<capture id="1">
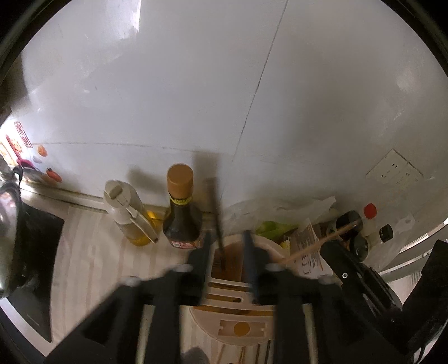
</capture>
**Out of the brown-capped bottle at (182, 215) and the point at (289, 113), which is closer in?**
the point at (289, 113)

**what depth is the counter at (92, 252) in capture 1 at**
around 30.0 cm

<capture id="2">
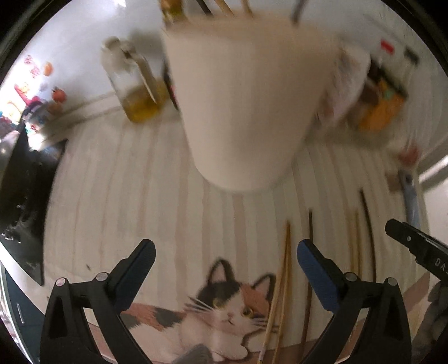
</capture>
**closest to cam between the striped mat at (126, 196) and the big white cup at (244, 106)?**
the big white cup

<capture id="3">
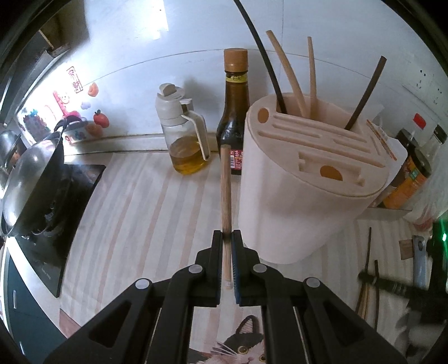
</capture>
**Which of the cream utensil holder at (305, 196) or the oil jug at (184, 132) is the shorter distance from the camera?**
the cream utensil holder

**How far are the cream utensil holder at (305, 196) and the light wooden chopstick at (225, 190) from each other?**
around 5.9 cm

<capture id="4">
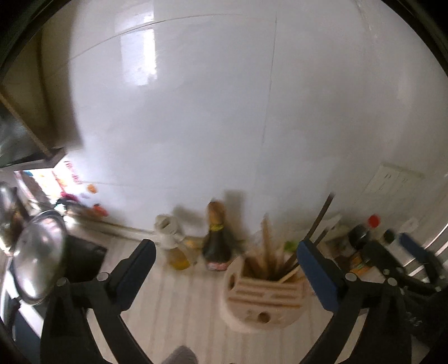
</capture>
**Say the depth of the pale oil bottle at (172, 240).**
around 32.3 cm

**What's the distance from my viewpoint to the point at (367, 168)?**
around 25.1 cm

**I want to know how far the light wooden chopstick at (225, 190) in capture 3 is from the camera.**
around 13.2 cm

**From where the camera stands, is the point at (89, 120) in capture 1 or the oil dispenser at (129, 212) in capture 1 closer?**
the point at (89, 120) in capture 1

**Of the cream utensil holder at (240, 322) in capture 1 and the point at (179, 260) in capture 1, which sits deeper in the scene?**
the point at (179, 260) in capture 1

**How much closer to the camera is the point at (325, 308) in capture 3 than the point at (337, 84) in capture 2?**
12.1 cm

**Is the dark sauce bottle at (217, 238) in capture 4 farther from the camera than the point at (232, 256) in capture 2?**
yep

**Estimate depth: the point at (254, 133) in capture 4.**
around 23.7 cm

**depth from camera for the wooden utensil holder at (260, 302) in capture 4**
around 20.6 cm

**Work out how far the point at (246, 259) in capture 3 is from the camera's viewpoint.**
around 8.5 cm

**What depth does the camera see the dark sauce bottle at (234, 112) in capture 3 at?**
around 23.5 cm

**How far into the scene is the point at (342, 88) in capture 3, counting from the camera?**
around 20.7 cm

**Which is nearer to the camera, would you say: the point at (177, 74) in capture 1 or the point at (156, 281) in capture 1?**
the point at (156, 281) in capture 1

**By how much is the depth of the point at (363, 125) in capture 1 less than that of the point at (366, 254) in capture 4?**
10.8 cm

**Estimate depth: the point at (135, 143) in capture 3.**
around 39.0 cm

